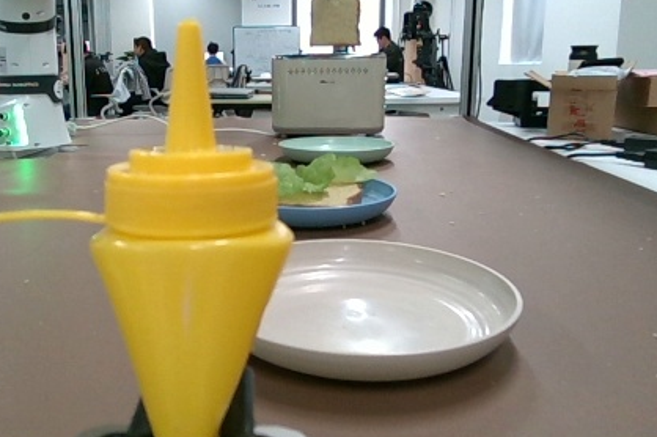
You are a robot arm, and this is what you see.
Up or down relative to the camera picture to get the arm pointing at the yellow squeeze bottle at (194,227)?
up
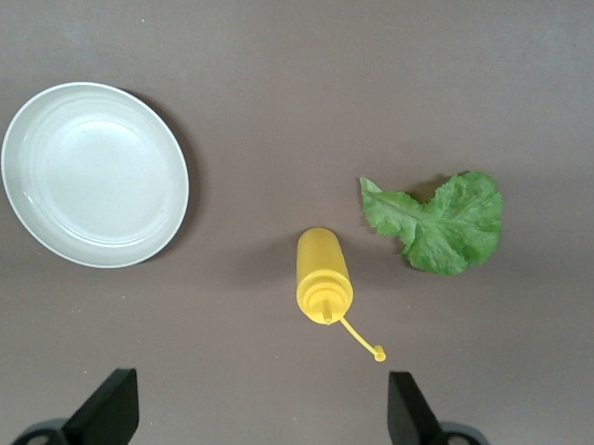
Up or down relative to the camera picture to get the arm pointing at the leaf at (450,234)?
up
